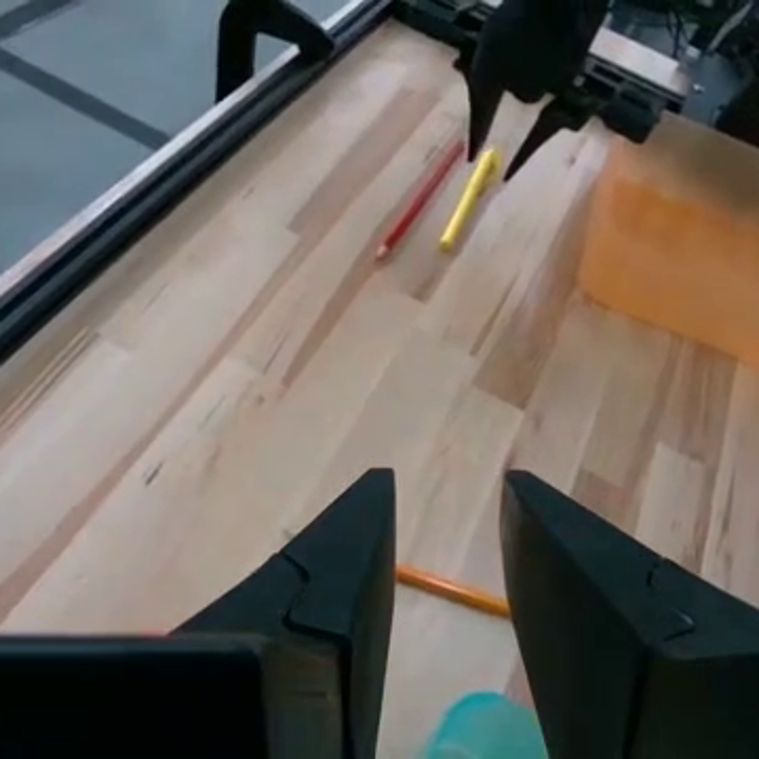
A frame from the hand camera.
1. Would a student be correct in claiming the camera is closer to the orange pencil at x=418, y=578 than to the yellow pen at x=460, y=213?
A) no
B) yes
B
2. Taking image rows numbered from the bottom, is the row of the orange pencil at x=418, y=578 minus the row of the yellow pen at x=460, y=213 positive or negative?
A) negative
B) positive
A
